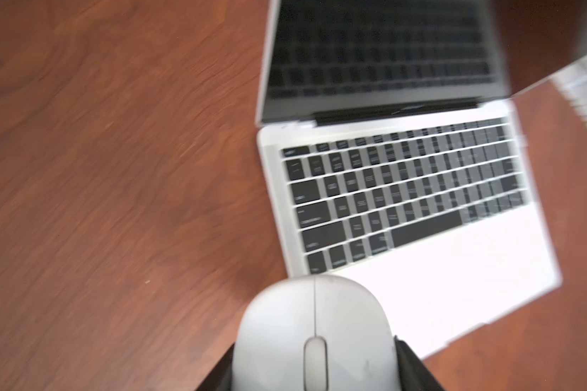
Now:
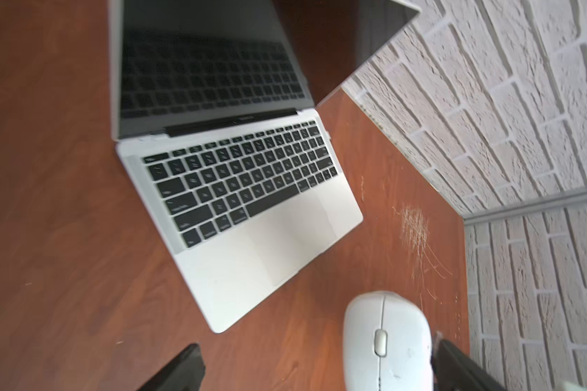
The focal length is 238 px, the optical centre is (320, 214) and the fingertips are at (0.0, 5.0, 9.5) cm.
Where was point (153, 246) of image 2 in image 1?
[272, 265]
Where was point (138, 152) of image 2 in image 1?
[278, 142]
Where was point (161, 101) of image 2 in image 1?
[315, 79]
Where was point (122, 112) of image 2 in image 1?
[269, 90]
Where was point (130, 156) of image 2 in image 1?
[269, 146]
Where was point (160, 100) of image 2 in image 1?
[313, 78]
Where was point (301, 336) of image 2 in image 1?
out of view
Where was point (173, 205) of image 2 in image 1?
[304, 215]
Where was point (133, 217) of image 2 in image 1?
[259, 223]
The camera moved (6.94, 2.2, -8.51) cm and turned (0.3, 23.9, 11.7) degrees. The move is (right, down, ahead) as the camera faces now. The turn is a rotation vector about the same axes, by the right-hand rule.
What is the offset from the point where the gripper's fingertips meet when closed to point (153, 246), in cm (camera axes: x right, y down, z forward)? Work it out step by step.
In image 1: (272, 265)
Lens distortion: small
Corrected for the turn = (272, 265) rotated by (-0.3, -23.9, -11.7) degrees = (167, 298)
Shift in y = 298 - 246 = 52 px
Pixels from centre = 298 - 214 = 84 px
Depth = (focal length * move down - pixels from centre * move ahead) / shift = (238 * 2.2 - 84 * (-8.51)) / 52 = (523.6 - (-714.84)) / 52 = 1238.44 / 52 = 23.8 cm
Right of the camera: about -16.7 cm
Down from the camera: about 3.0 cm
From the fingertips = (right, down, depth) - fingertips = (-16.7, 3.0, 23.8) - (0.0, 5.0, 9.5) = (-16.7, -2.0, 14.3) cm
If I closed now, would that point be between the fingertips? no
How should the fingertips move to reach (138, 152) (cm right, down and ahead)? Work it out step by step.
In image 1: (278, 142)
Lens distortion: small
Corrected for the turn = (278, 142) rotated by (-0.3, -23.9, -11.7) degrees = (143, 153)
Shift in x = 143 - 138 = 5 px, too small to triangulate
Depth: about 24.6 cm
Right of the camera: about -18.9 cm
Down from the camera: about -6.0 cm
From the fingertips = (right, down, depth) - fingertips = (-18.9, -6.0, 24.6) - (0.0, 5.0, 9.5) = (-18.9, -11.0, 15.1) cm
If I closed now, would that point be between the fingertips? no
